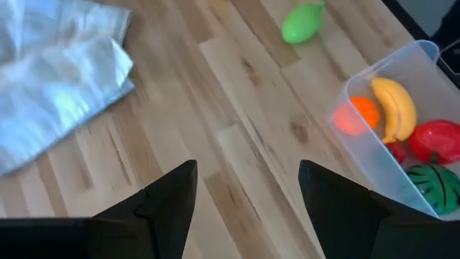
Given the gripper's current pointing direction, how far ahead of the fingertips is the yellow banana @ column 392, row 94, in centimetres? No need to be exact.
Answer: ~21 cm
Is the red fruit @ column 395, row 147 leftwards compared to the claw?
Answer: no
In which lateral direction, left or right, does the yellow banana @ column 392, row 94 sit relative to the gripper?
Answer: right
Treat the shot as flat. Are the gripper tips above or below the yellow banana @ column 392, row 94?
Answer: below
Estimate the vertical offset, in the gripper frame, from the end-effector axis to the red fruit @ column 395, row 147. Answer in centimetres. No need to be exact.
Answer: down by 7 cm
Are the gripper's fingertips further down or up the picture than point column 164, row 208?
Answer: up
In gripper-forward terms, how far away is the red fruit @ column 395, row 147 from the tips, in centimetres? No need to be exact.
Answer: ~19 cm
